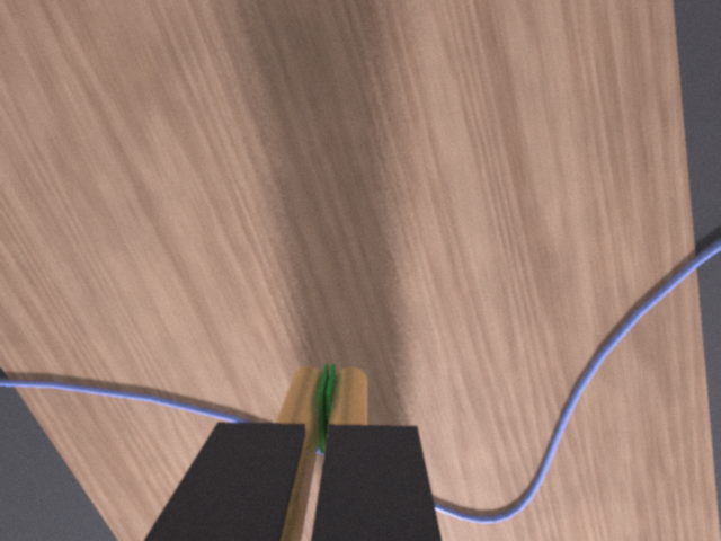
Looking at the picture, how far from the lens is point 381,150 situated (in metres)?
0.170

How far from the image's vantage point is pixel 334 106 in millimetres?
166

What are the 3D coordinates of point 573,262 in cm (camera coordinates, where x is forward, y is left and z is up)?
(18.0, -11.9, 0.5)

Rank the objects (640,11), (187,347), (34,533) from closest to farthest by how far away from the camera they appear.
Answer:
1. (640,11)
2. (187,347)
3. (34,533)

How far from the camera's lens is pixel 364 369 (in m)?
0.204

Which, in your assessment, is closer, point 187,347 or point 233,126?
point 233,126

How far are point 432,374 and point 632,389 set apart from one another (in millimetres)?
123

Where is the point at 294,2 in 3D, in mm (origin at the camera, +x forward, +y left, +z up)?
(155, 32, 128)

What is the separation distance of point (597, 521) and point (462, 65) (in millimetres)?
307

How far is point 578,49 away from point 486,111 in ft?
0.160

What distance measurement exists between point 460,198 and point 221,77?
0.455 feet

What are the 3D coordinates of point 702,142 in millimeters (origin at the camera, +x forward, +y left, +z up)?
(163, -173, 65)

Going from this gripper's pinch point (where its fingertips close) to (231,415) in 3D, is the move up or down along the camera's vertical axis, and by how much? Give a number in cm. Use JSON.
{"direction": "down", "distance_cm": 5.9}

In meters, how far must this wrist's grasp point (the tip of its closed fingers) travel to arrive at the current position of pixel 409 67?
0.154

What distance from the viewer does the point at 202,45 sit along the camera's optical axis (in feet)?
0.529

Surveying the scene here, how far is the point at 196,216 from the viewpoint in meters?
0.184

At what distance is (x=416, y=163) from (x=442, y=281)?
6.7cm

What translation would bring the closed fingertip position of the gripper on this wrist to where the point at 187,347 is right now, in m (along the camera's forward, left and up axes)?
(0.105, 0.101, -0.011)

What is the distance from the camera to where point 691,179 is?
0.167m

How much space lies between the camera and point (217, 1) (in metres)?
0.156

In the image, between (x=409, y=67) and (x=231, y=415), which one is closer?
(x=409, y=67)

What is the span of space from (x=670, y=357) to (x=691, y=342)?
0.014 metres

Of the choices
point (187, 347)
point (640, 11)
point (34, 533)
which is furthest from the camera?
point (34, 533)

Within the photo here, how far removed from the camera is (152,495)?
239 mm

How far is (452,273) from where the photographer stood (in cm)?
18.5

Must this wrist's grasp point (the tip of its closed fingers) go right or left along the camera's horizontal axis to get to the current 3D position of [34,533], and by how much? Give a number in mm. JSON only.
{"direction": "left", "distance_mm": 250}

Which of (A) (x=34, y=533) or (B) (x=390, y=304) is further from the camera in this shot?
(A) (x=34, y=533)
